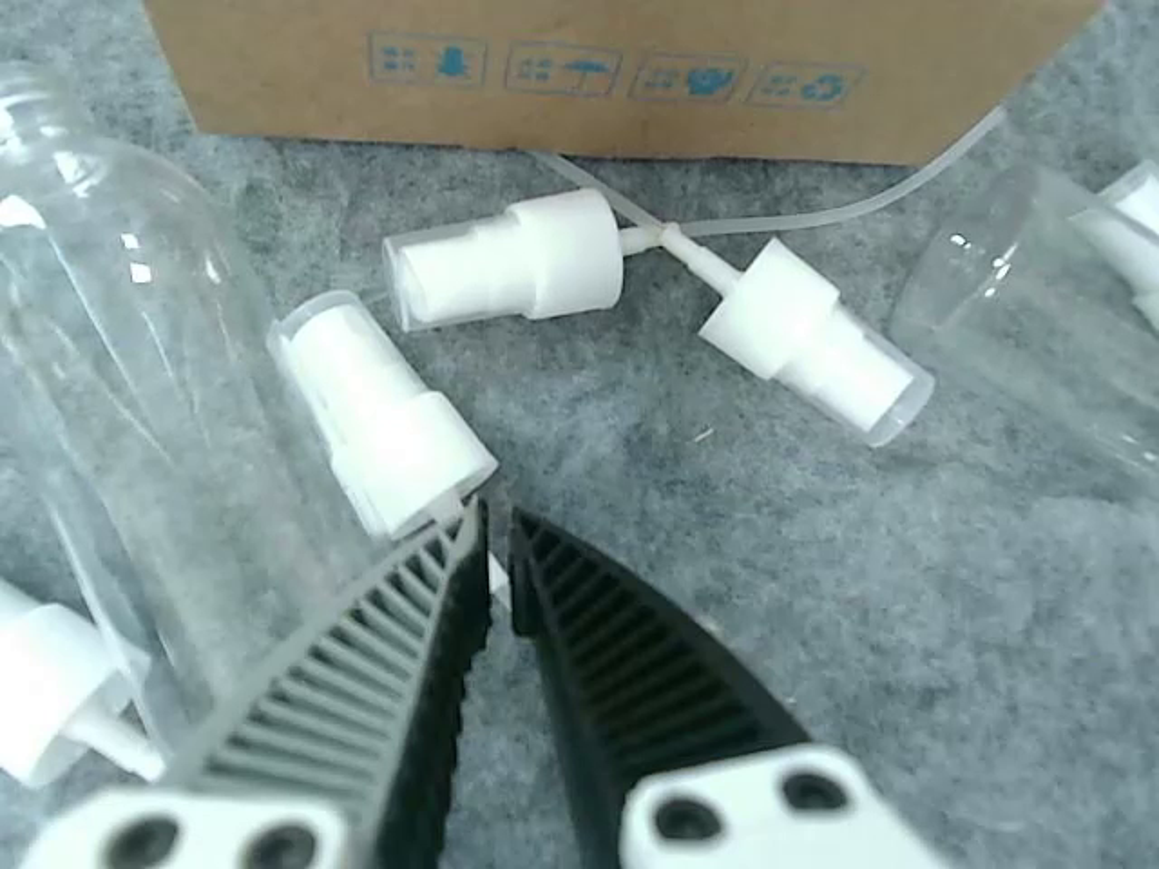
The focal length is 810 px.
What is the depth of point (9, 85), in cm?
14.7
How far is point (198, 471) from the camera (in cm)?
13.9
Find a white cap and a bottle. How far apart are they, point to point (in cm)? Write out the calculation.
White cap: pixel (540, 261), depth ≈ 14.0 cm
Bottle: pixel (207, 525), depth ≈ 13.8 cm
Gap in the image plane ≈ 7.2 cm
Depth gap = 14.0 - 13.8 = 0.2 cm
Distance = sqrt(gap in the image plane^2 + depth gap^2) = sqrt(7.2^2 + 0.2^2) = 7.2 cm
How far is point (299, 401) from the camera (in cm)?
14.3
